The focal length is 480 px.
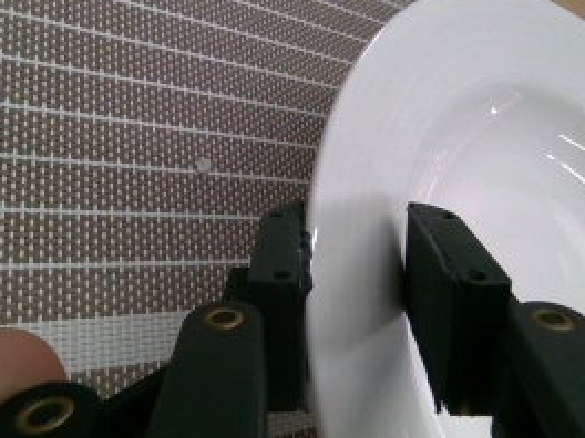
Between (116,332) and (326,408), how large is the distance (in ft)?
0.182

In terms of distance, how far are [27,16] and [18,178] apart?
1.72 inches

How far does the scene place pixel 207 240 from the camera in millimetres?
130

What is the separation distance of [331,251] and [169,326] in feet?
0.164

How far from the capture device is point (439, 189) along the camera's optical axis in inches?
5.80

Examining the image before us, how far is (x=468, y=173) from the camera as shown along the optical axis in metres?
0.158

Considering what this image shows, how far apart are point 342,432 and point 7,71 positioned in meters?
0.110

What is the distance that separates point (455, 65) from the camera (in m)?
0.132

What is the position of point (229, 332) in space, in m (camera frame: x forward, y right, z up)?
(0.067, -0.009, -0.016)

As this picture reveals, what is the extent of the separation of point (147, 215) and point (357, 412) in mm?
71

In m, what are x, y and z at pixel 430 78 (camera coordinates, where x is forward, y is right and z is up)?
(0.122, 0.036, 0.036)

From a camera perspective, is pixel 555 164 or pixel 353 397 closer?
pixel 353 397

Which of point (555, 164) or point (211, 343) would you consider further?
point (555, 164)

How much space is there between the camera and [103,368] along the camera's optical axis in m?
0.108

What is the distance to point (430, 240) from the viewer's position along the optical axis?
0.275 feet

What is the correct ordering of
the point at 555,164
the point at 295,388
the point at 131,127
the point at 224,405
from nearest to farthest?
the point at 224,405 < the point at 295,388 < the point at 131,127 < the point at 555,164

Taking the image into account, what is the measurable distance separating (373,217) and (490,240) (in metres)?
0.083

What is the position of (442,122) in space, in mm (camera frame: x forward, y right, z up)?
(129, 41, 26)

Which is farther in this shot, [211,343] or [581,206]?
[581,206]

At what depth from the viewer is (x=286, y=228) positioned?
90 mm

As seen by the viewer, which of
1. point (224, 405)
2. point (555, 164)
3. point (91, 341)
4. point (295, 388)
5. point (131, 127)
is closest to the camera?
point (224, 405)

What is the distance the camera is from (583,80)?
170mm

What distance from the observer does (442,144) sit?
138 millimetres
